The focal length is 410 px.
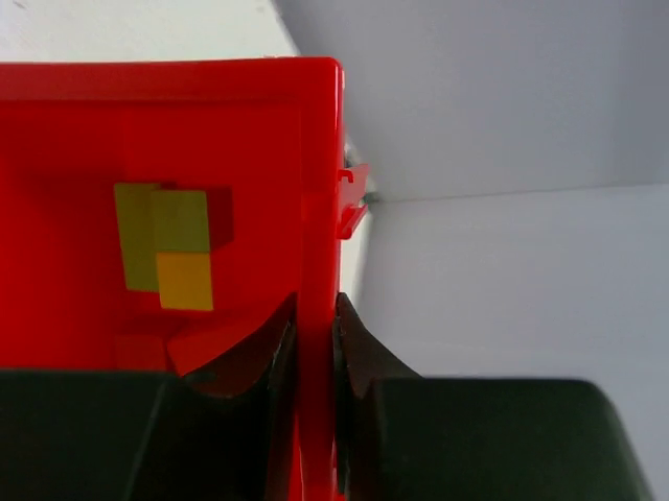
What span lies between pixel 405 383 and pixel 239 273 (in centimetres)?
15.3

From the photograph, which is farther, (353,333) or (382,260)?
(382,260)

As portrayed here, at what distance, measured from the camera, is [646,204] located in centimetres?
53.3

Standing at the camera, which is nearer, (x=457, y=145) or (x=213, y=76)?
(x=213, y=76)

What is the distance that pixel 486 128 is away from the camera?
1.674 feet

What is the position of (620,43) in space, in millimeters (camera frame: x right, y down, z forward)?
(274, -205, 388)

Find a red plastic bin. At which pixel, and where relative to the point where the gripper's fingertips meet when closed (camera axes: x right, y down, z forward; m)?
(209,125), offset (-0.045, -0.070, 0.018)

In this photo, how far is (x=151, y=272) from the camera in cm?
17.5

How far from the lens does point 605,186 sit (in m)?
0.56

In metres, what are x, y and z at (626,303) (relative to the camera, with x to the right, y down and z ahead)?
(0.352, 0.056, 0.489)

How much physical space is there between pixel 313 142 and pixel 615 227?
22.63 inches

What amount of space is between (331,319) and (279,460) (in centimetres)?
4.1

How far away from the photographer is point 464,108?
49.0 cm

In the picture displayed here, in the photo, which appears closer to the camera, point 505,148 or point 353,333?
point 353,333

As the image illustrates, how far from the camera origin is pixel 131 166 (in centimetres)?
17.5

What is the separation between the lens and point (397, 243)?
655mm

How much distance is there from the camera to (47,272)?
0.15 metres

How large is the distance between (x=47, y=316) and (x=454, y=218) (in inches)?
22.53
